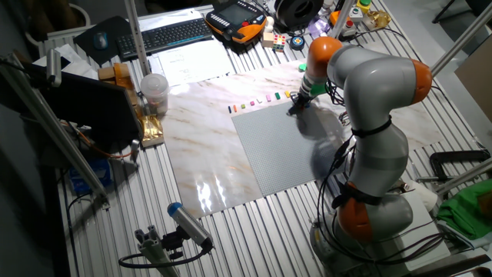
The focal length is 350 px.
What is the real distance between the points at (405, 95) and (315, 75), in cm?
46.8
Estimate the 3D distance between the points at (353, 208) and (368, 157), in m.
0.148
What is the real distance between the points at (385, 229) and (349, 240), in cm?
10.2
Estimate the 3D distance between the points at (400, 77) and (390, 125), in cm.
12.4
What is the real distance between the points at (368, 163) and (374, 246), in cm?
25.2
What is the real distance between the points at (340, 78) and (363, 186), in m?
0.321
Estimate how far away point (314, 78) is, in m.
1.305
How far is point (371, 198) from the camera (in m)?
0.935
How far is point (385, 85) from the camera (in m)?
0.831
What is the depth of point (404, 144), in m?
0.902
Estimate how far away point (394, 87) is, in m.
0.832
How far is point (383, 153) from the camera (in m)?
0.897
